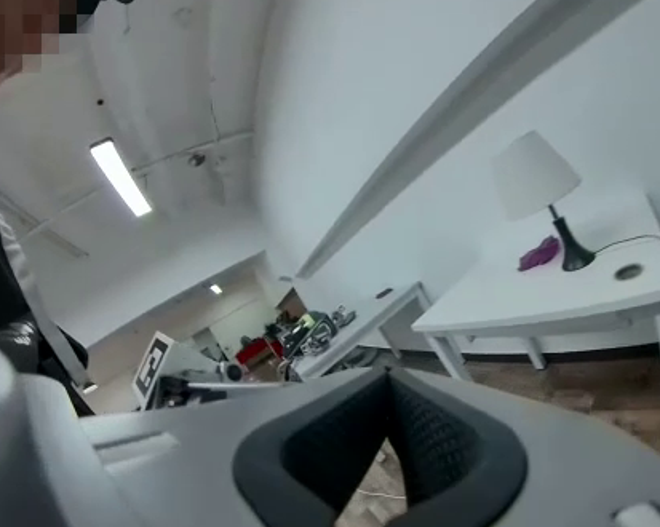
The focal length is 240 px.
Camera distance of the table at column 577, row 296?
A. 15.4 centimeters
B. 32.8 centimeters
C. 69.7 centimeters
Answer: B
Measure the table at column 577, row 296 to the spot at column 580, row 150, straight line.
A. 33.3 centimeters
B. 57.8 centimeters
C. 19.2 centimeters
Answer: B
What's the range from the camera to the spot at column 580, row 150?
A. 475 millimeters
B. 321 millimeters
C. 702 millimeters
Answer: A
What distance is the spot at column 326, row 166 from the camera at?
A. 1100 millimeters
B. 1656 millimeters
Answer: B
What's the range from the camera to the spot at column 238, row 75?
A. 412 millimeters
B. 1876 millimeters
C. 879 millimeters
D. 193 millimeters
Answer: B
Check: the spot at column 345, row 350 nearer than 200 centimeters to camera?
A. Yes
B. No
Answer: A
